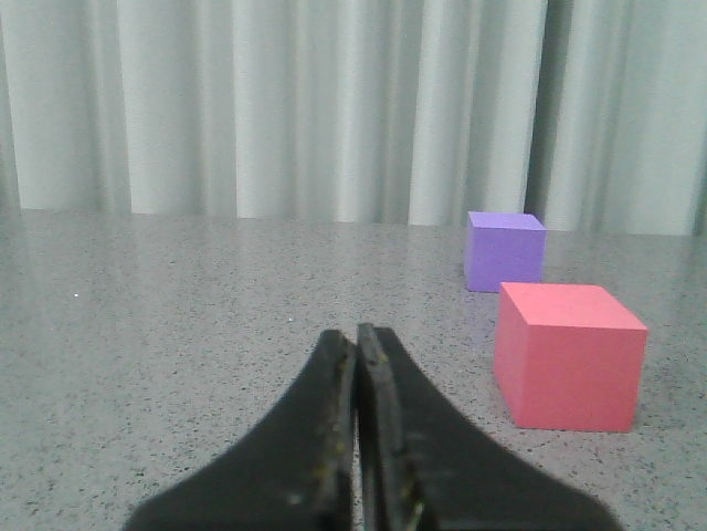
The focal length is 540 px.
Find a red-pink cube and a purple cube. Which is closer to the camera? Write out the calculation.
Red-pink cube: at (570, 343), depth ≈ 27.6 cm
Purple cube: at (504, 251), depth ≈ 47.0 cm
Depths: 27.6 < 47.0
Closer to the camera: red-pink cube
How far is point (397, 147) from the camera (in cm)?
71.8
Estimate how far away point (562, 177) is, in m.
0.691
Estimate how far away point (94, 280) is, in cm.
49.1
